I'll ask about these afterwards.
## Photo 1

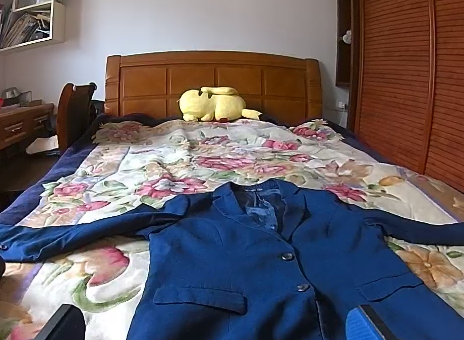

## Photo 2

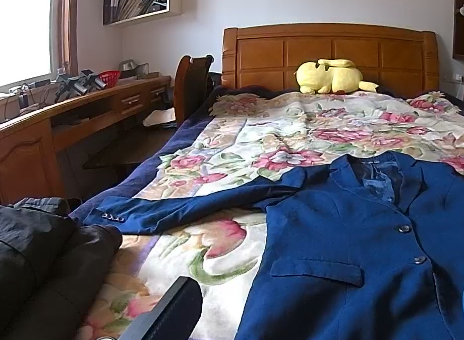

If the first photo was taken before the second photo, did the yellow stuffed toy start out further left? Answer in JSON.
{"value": "yes"}
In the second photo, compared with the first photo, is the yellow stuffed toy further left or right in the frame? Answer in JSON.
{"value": "right"}
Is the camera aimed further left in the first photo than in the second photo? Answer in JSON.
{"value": "no"}
